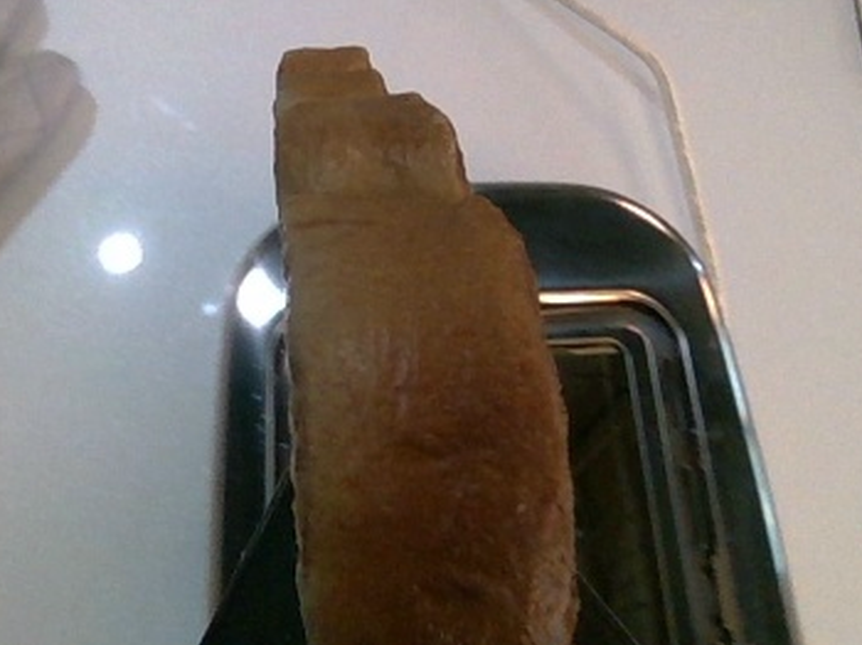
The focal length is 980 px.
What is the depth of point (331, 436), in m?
0.064
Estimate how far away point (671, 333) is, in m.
0.287
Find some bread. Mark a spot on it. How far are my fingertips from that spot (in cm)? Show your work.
Where the fingertips would meet: at (380, 440), depth: about 10.0 cm
Bread: at (437, 552), depth: about 6.0 cm
Ahead = object depth - fingertip depth = 6.0 - 10.0 = -4.0 cm
Right of the fingertips: about 0.0 cm
Down from the fingertips: about -0.2 cm
Total distance = sqrt(ahead^2 + right^2 + down^2) = sqrt((-4.0)^2 + 0.0^2 + (-0.2)^2) = 4.0 cm
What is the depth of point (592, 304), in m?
0.291
